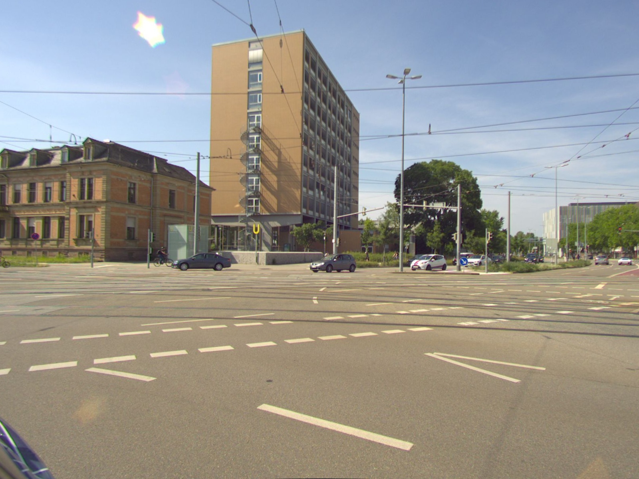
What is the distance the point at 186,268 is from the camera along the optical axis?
3195 centimetres

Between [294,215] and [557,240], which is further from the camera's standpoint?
[294,215]

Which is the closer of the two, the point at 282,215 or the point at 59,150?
the point at 59,150

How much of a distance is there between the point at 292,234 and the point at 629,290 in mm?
50572

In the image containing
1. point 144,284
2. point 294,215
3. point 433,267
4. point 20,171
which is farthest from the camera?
point 294,215

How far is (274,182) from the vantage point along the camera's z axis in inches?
2697

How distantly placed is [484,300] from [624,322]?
437 cm

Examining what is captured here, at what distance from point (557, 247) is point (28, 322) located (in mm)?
50658

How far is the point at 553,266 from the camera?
44464 mm

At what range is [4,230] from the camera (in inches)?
1994

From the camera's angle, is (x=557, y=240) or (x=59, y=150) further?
(x=59, y=150)

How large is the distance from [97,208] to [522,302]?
45048mm

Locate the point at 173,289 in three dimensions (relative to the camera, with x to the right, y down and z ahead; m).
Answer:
(-5.65, 1.90, 15.57)

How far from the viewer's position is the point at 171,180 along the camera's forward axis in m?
53.1

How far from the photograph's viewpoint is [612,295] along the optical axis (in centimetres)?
1492

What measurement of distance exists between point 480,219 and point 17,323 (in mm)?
76135

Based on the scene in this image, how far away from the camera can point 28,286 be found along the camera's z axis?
52.6 ft

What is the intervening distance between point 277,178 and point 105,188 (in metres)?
29.4

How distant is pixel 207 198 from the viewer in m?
62.2

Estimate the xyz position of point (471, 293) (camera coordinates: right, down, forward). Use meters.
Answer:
(6.04, 2.07, 15.75)

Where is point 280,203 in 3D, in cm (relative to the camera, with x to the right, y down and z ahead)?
(-670, -598, 6806)

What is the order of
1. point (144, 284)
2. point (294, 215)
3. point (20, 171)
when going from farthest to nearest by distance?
point (294, 215), point (20, 171), point (144, 284)

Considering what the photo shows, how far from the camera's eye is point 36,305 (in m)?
10.7
